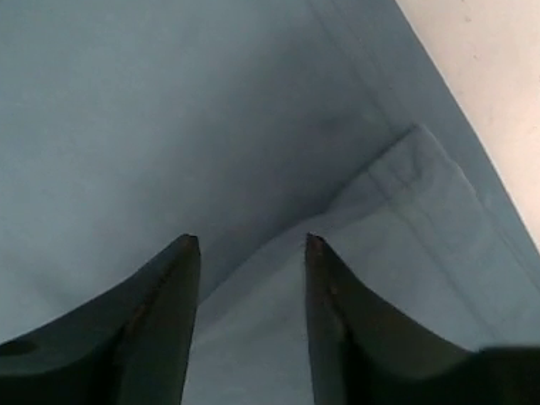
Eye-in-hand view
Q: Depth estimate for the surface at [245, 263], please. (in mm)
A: 190 millimeters
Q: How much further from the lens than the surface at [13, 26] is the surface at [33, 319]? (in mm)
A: 29 millimeters
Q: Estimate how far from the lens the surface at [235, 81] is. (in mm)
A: 171 millimeters
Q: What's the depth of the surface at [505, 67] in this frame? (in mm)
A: 178 millimeters
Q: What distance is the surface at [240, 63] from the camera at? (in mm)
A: 169 millimeters
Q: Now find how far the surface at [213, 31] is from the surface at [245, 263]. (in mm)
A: 76 millimeters
